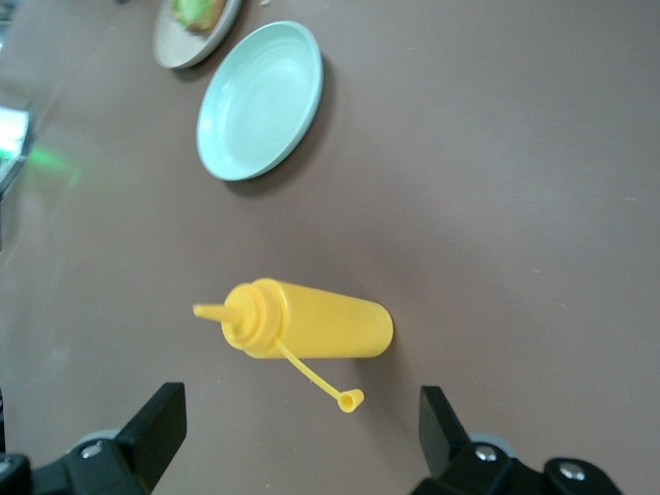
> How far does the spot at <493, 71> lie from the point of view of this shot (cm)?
Around 33.3 centimeters.
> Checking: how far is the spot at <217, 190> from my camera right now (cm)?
Around 51.6 centimeters.
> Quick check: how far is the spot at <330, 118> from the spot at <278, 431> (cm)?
Around 32.3 centimeters.
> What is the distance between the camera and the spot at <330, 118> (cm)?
Around 42.7 centimeters.
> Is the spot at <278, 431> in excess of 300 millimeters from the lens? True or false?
True.
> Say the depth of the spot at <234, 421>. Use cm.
Around 41.7 centimeters.
